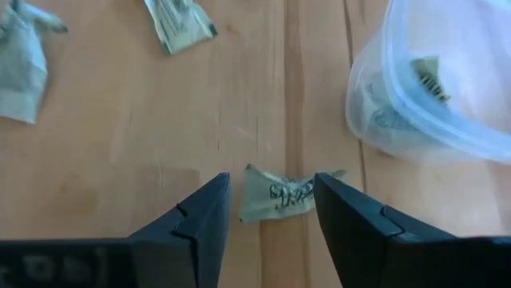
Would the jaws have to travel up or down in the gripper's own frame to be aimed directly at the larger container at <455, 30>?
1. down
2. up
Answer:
2
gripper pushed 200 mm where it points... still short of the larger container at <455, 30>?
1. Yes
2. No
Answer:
2
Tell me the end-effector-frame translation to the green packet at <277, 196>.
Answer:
0 mm to the left, 9 mm down, 6 mm forward
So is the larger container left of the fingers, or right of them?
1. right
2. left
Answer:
1
